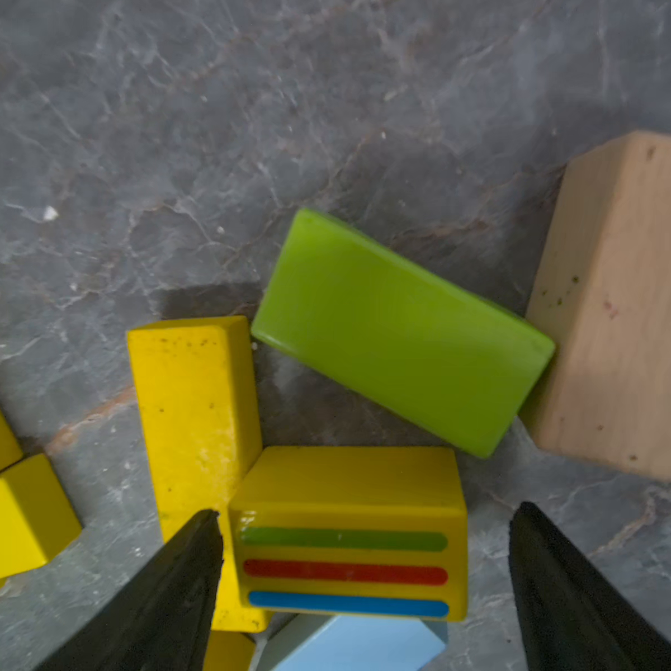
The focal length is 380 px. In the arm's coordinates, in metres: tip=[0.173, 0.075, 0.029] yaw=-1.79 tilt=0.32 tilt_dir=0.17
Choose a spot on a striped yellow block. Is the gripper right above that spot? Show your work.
Striped yellow block: at (347, 557)
Spot straight below the gripper: (363, 539)
Error right in the picture ~ -0.003 m
Error up in the picture ~ 0.003 m
Picture right, in the arm's axes = (cos(yaw), sin(yaw)) = (cos(-1.79), sin(-1.79)) = (-0.217, -0.976)
Picture up, in the arm's axes = (-sin(yaw), cos(yaw)) = (0.976, -0.217)
Move = error right * picture right + error up * picture up = -0.003 * (-0.217, -0.976) + 0.003 * (0.976, -0.217) = (0.004, 0.002) m
Target = tip + move = (0.173, 0.075) + (0.004, 0.002) = (0.177, 0.077) m
Distance to move = sqrt(0.004**2 + 0.002**2) = 0.004 m
Lined up (within 0.02 m)? 0.004 < 0.02, so yes
